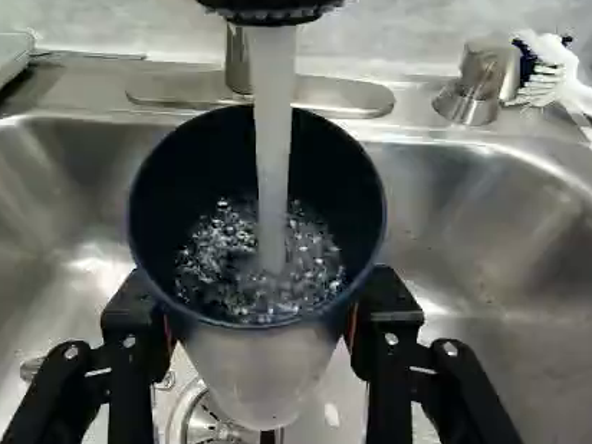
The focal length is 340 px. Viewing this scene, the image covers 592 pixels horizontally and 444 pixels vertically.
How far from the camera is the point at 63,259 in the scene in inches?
15.79

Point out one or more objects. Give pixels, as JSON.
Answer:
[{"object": "cup", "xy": [260, 374]}]

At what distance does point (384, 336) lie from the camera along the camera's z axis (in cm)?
12.9

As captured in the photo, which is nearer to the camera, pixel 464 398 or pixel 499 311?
pixel 464 398

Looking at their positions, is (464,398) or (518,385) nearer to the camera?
(464,398)

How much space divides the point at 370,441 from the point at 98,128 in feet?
1.078

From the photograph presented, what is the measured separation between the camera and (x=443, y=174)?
1.044 feet

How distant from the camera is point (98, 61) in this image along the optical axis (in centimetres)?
35.4

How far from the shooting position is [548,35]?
311 millimetres

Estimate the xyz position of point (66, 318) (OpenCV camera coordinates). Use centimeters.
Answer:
(-26.8, 11.3, 38.3)

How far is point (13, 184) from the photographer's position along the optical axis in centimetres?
32.4

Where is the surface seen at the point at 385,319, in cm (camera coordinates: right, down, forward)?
(3.1, 3.4, 13.0)

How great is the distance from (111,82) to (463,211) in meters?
0.375

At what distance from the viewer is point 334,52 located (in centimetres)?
36.3

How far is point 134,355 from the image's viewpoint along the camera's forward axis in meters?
0.115

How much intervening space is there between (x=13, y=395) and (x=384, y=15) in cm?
53.8

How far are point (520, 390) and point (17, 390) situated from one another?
1.576ft
